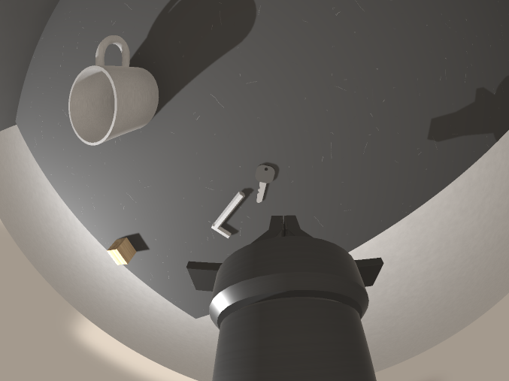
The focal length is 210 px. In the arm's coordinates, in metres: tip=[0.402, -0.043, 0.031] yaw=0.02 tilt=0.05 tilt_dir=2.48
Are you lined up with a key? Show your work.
Key: at (263, 179)
Going straight down, the gripper lands at: (282, 179)
Error right in the picture ≈ -0.022 m
Error up in the picture ≈ 0.000 m
Picture right, in the arm's axes = (cos(yaw), sin(yaw)) = (cos(0.02), sin(0.02)) = (1.000, 0.020)
Picture up, in the arm's axes = (-sin(yaw), cos(yaw)) = (-0.020, 1.000)
Move = error right · picture right + error up · picture up = -0.022 · (1.000, 0.020) + 0.000 · (-0.020, 1.000) = (-0.022, 0.000) m
Goal = tip + move = (0.402, -0.043) + (-0.022, 0.000) = (0.380, -0.043) m
Length of the move = √((-0.022)² + 0.000²) = 0.022 m
Lined up (within 0.02 m)? 0.022 ≥ 0.02, so no
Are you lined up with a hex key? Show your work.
Hex key: at (226, 214)
Going straight down, the gripper lands at: (282, 179)
Error right in the picture ≈ -0.072 m
Error up in the picture ≈ -0.047 m
Picture right, in the arm's axes = (cos(yaw), sin(yaw)) = (cos(0.02), sin(0.02)) = (1.000, 0.020)
Picture up, in the arm's axes = (-sin(yaw), cos(yaw)) = (-0.020, 1.000)
Move = error right · picture right + error up · picture up = -0.072 · (1.000, 0.020) + (-0.047) · (-0.020, 1.000) = (-0.071, -0.048) m
Goal = tip + move = (0.402, -0.043) + (-0.071, -0.048) = (0.331, -0.091) m
Length of the move = √((-0.071)² + (-0.048)²) = 0.086 m
Lined up (within 0.02 m)? 0.086 ≥ 0.02, so no
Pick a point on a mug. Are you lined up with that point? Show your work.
Mug: at (100, 101)
Going straight down, the gripper lands at: (282, 179)
Error right in the picture ≈ -0.225 m
Error up in the picture ≈ 0.123 m
Picture right, in the arm's axes = (cos(yaw), sin(yaw)) = (cos(0.02), sin(0.02)) = (1.000, 0.020)
Picture up, in the arm's axes = (-sin(yaw), cos(yaw)) = (-0.020, 1.000)
Move = error right · picture right + error up · picture up = -0.225 · (1.000, 0.020) + 0.123 · (-0.020, 1.000) = (-0.227, 0.118) m
Goal = tip + move = (0.402, -0.043) + (-0.227, 0.118) = (0.175, 0.075) m
Length of the move = √((-0.227)² + 0.118²) = 0.256 m
Lined up (within 0.02 m)? 0.256 ≥ 0.02, so no
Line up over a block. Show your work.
Block: at (122, 251)
Going straight down, the gripper lands at: (282, 179)
Error right in the picture ≈ -0.274 m
Error up in the picture ≈ -0.119 m
Picture right, in the arm's axes = (cos(yaw), sin(yaw)) = (cos(0.02), sin(0.02)) = (1.000, 0.020)
Picture up, in the arm's axes = (-sin(yaw), cos(yaw)) = (-0.020, 1.000)
Move = error right · picture right + error up · picture up = -0.274 · (1.000, 0.020) + (-0.119) · (-0.020, 1.000) = (-0.272, -0.124) m
Goal = tip + move = (0.402, -0.043) + (-0.272, -0.124) = (0.130, -0.167) m
Length of the move = √((-0.272)² + (-0.124)²) = 0.299 m
Lined up already (within 0.02 m)? 0.299 ≥ 0.02, so no
